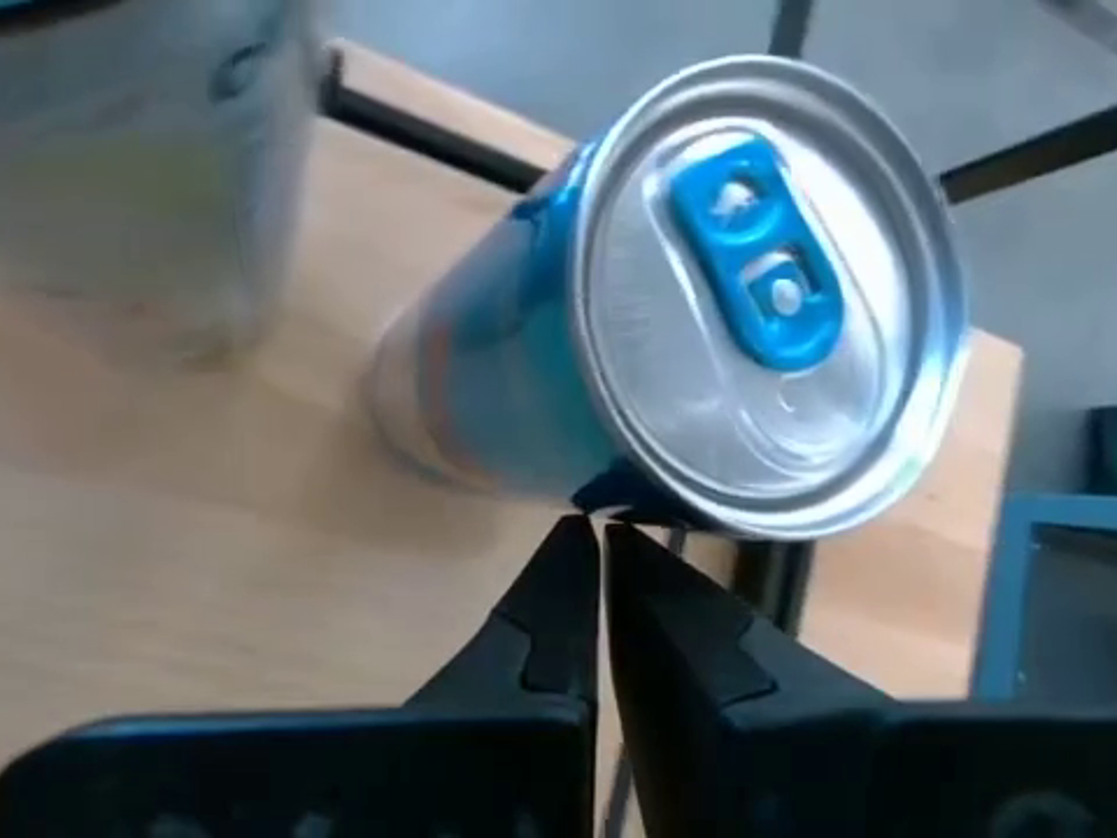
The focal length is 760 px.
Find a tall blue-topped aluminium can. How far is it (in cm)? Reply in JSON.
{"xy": [717, 350], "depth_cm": 8.0}
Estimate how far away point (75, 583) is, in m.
0.18
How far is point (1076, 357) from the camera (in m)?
1.65
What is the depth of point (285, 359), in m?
0.20
